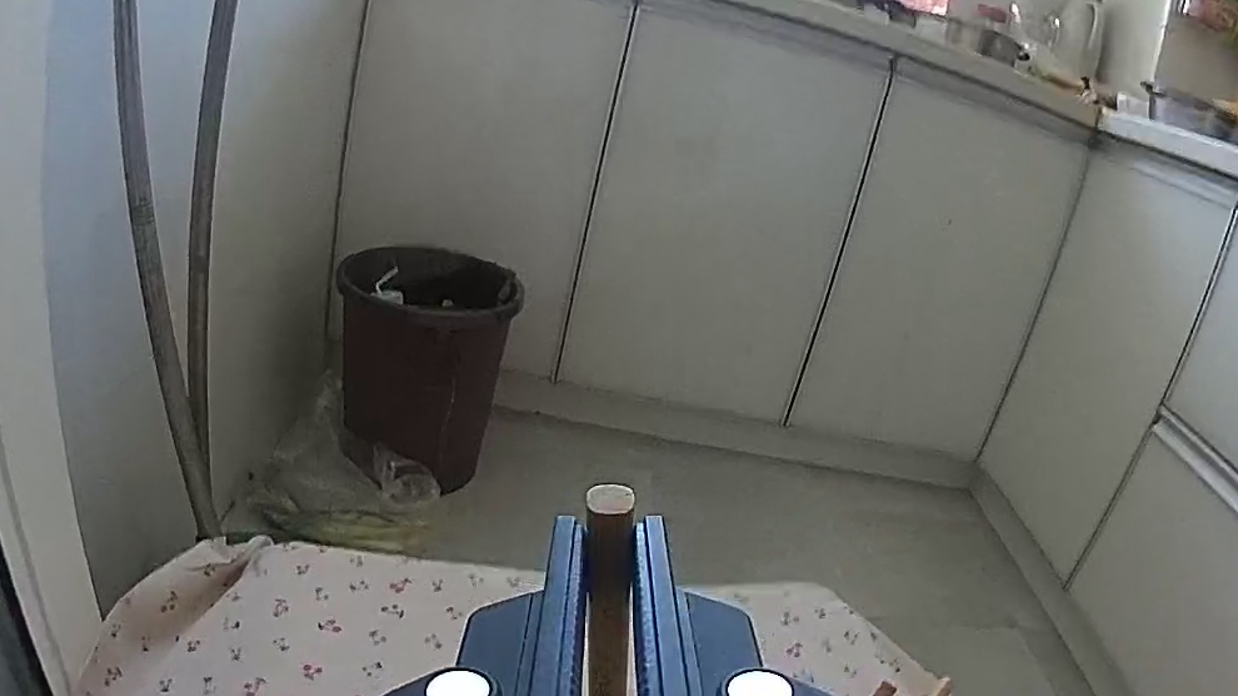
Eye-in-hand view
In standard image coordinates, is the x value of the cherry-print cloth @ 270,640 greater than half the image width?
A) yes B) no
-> B
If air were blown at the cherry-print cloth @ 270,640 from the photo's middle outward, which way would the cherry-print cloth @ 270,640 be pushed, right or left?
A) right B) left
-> B
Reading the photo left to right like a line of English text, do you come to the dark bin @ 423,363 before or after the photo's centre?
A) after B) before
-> B
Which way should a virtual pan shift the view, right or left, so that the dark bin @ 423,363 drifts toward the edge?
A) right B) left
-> A
